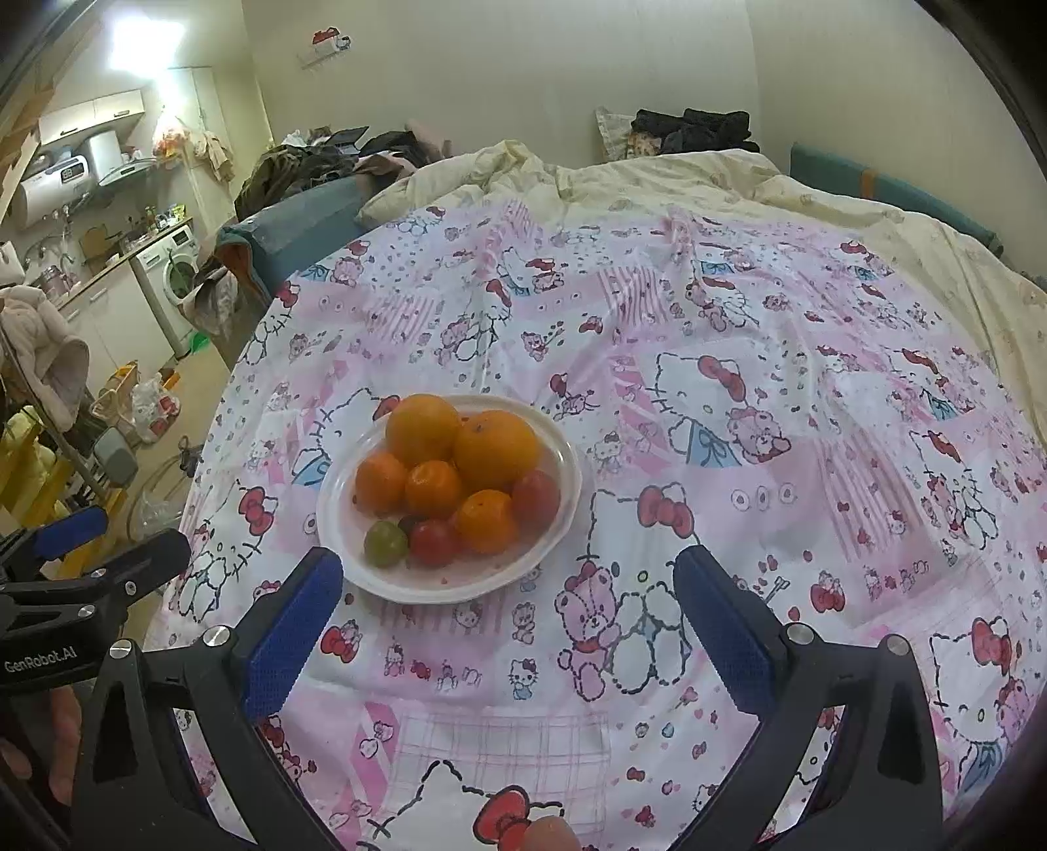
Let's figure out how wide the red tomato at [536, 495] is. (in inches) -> 1.2 inches.
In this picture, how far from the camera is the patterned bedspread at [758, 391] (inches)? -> 12.4 inches.
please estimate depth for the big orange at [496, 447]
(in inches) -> 11.0 inches.
